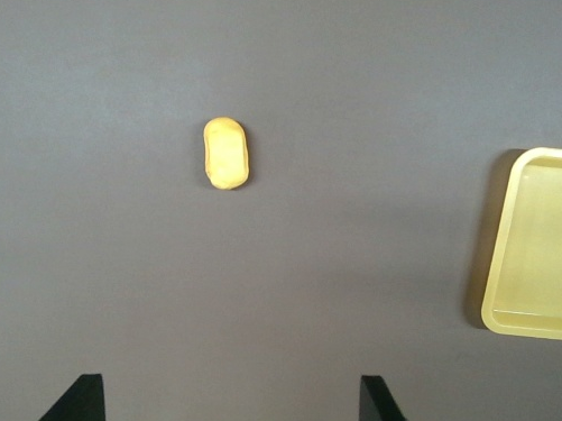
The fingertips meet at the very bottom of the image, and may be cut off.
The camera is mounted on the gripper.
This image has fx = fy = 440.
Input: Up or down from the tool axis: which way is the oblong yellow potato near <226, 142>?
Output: up
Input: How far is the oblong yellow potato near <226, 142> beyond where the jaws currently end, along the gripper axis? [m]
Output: 0.390
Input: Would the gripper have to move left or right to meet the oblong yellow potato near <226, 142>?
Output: left
